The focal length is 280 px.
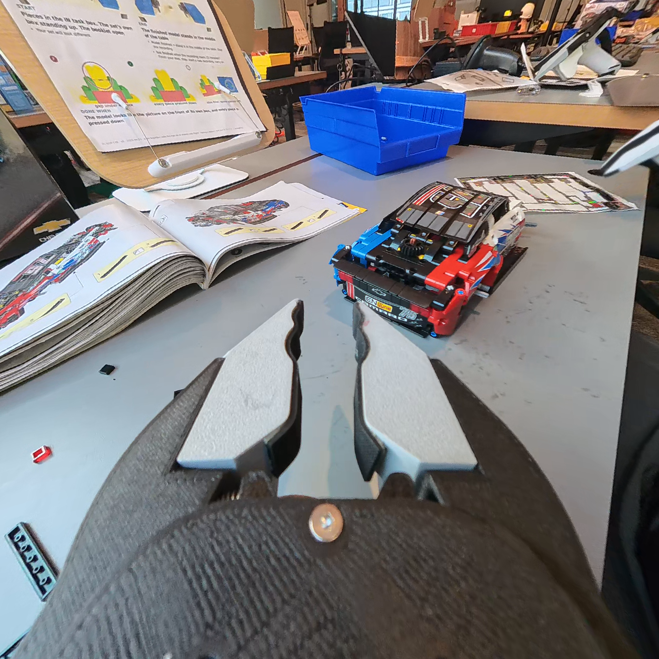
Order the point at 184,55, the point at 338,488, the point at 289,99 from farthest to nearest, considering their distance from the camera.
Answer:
1. the point at 289,99
2. the point at 184,55
3. the point at 338,488

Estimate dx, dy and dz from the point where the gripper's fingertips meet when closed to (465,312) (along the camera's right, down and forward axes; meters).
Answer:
(0.126, 0.000, 0.104)

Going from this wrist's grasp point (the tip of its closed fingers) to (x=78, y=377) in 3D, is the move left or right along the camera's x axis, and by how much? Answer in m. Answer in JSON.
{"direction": "left", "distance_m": 0.205}

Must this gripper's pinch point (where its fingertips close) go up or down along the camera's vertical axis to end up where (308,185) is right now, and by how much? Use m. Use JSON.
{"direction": "up", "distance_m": 0.253}

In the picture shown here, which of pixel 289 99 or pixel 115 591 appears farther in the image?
pixel 289 99

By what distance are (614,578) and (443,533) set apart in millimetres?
242

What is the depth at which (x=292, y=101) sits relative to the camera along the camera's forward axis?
192.4 cm

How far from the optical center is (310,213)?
0.423 metres

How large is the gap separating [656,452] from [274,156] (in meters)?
0.786

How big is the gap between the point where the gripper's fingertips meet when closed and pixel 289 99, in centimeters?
236.7

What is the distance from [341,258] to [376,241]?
0.126ft

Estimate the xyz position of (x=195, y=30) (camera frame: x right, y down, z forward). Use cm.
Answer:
(-21.2, -47.5, 43.8)

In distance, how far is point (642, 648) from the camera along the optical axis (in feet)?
0.496

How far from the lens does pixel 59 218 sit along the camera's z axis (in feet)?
1.275

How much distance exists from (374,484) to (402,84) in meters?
1.075

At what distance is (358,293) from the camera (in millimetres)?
257

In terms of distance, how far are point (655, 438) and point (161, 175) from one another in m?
0.637

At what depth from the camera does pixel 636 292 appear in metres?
1.024

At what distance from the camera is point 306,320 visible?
26.0cm

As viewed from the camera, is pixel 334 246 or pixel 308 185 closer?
pixel 334 246

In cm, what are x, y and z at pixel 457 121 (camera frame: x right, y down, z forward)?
(25.1, -41.0, 54.4)

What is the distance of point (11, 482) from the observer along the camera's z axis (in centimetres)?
17.1

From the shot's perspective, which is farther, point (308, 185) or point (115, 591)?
point (308, 185)

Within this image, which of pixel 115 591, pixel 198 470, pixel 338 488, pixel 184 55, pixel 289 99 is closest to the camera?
pixel 115 591

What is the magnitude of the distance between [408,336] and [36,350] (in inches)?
12.11

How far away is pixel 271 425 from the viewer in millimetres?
72

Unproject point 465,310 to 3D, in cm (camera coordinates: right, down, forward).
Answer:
(12.7, -1.7, 25.7)
